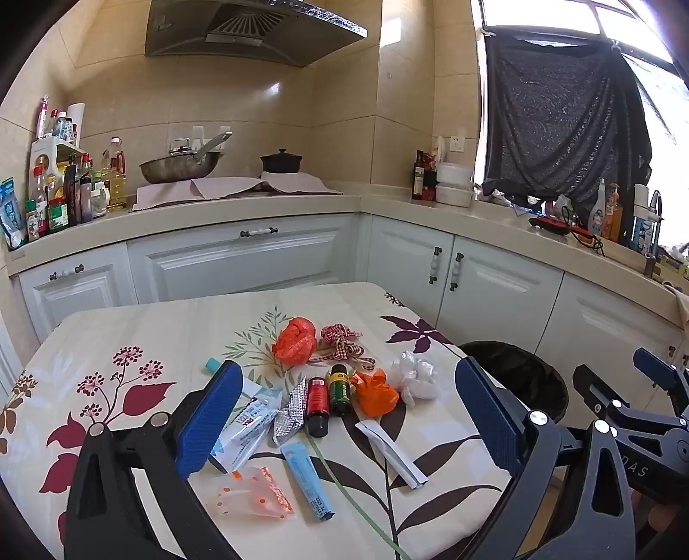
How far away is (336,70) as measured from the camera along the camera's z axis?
101.1cm

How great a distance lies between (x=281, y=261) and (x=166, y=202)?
1.382 ft

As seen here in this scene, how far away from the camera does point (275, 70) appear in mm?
992

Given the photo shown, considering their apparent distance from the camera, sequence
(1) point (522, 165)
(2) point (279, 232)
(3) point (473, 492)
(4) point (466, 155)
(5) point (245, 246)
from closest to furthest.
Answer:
(3) point (473, 492) < (5) point (245, 246) < (2) point (279, 232) < (1) point (522, 165) < (4) point (466, 155)

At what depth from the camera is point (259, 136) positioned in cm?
110.6

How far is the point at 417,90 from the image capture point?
102.5 centimetres

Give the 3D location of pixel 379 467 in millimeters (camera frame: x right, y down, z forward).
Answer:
(29, 166, 205)

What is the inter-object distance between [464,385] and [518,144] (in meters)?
1.362

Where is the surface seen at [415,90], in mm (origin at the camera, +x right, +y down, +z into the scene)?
(337, -994, 1015)

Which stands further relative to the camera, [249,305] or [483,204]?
[483,204]

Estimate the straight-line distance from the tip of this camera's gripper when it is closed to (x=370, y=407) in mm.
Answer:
155

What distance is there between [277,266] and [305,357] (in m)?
0.572

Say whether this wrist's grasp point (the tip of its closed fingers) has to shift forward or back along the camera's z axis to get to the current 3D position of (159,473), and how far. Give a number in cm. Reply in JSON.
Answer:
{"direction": "back", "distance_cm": 8.8}

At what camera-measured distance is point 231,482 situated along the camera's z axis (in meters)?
0.169

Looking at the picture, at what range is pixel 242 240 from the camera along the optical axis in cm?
72.1

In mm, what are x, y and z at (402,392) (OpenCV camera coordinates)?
(63, 119, 285)

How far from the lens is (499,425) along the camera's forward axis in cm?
6.6

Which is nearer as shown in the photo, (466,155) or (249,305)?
(249,305)

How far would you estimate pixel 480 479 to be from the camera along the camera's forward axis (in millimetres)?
182

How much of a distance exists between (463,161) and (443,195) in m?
0.260

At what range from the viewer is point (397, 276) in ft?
3.011

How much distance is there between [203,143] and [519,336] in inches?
54.10

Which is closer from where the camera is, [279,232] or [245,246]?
[245,246]

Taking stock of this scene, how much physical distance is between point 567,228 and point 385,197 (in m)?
0.714

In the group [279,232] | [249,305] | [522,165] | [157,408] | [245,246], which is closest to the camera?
[157,408]

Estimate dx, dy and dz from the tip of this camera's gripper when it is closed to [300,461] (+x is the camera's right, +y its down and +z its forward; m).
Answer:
(-0.043, 0.120, 0.068)

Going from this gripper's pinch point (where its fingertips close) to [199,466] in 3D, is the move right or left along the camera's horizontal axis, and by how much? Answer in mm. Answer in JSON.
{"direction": "left", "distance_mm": 49}
